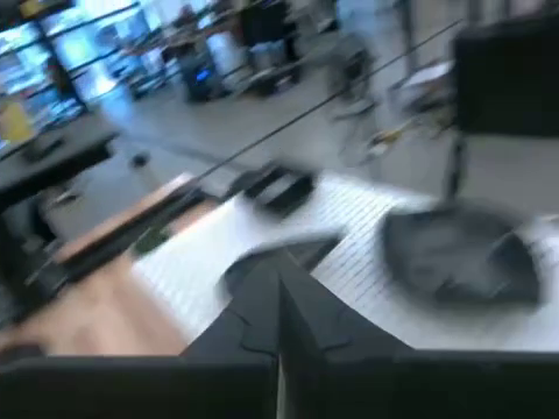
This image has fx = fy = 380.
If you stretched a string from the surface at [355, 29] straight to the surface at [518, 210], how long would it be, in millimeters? 2881 millimeters
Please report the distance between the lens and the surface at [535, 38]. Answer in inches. 74.7 inches
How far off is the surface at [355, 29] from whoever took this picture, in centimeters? 393.9 centimeters
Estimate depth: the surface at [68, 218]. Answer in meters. 2.836 meters
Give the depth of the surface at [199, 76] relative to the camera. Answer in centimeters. 443.5 centimeters
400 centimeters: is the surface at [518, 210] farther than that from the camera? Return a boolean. false
